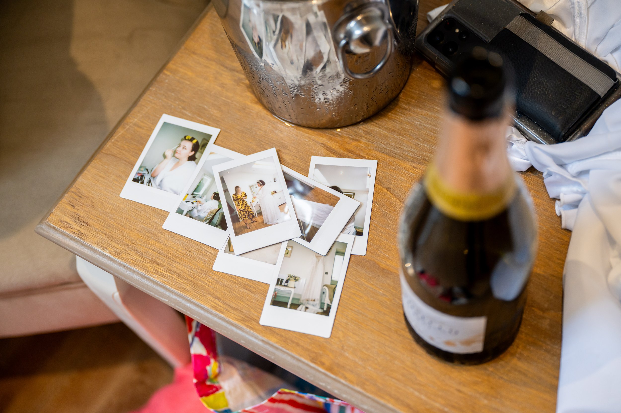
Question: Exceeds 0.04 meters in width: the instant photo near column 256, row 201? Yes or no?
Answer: yes

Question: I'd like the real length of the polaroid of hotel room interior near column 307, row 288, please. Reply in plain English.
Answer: Judging from the image, the polaroid of hotel room interior near column 307, row 288 is about 0.090 meters long.

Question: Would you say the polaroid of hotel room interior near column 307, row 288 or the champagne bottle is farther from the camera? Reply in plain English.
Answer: Looking at the polaroid of hotel room interior near column 307, row 288 and the champagne bottle, the one further back is the polaroid of hotel room interior.

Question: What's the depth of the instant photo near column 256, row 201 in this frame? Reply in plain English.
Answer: In camera coordinates, the instant photo near column 256, row 201 has a depth of 0.531 meters.

